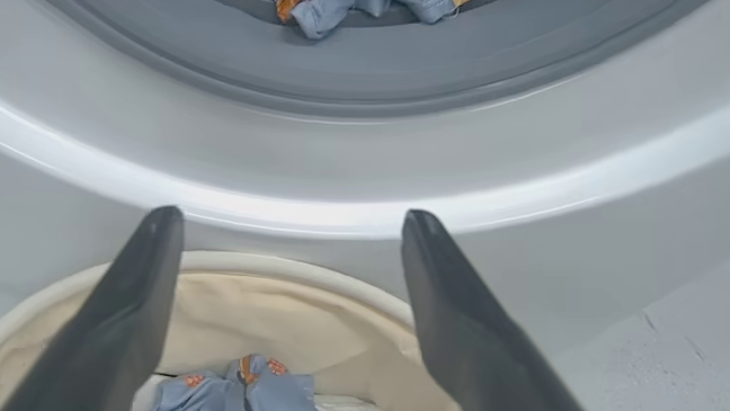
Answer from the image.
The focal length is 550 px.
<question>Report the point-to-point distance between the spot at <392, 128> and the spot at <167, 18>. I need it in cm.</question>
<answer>The distance is about 12.5 cm.</answer>
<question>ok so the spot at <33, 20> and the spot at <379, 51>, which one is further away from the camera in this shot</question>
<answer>The spot at <379, 51>, I'd say.</answer>
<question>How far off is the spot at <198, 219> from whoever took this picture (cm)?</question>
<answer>It's 31.2 cm away.</answer>
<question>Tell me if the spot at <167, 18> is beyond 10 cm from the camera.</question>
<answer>yes</answer>
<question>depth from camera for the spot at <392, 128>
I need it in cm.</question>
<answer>About 28.8 cm.</answer>
